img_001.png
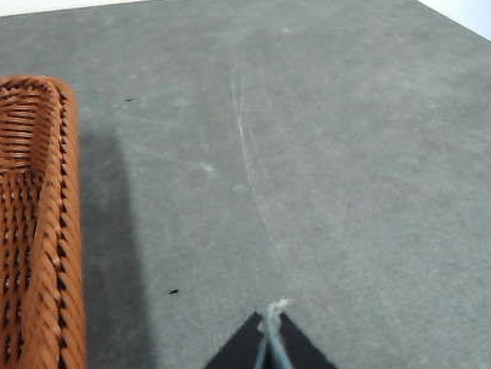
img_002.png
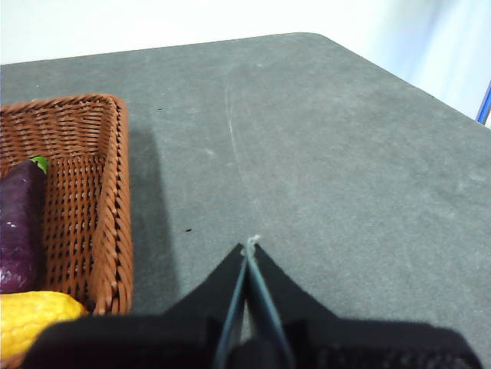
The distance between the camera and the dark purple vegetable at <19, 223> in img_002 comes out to 22.6 cm.
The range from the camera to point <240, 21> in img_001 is 65.5 cm.
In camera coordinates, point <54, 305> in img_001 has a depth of 20.0 cm.
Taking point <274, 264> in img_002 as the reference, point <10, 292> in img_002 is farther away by 8.9 cm.
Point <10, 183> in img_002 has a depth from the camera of 26.2 cm.
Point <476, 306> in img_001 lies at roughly 27.8 cm from the camera.
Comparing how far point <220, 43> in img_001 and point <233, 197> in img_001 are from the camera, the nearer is point <233, 197> in img_001.
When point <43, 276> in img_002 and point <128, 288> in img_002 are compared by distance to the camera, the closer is point <128, 288> in img_002.
